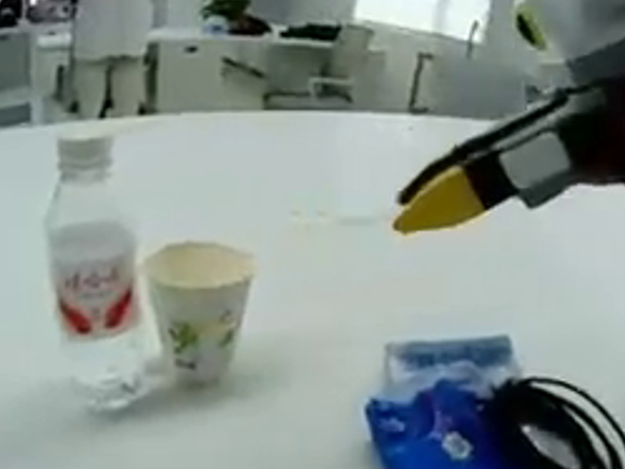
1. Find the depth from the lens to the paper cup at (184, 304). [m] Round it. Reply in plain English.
The range from the camera to the paper cup at (184, 304) is 0.31 m.
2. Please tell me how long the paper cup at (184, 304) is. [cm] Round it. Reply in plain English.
The longest visible dimension of the paper cup at (184, 304) is 9 cm.
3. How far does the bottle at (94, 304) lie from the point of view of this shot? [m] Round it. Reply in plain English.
Measured from the camera, the bottle at (94, 304) is 0.27 m away.
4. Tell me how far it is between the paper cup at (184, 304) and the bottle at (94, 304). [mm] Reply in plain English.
The direct distance between the paper cup at (184, 304) and the bottle at (94, 304) works out to 60 mm.
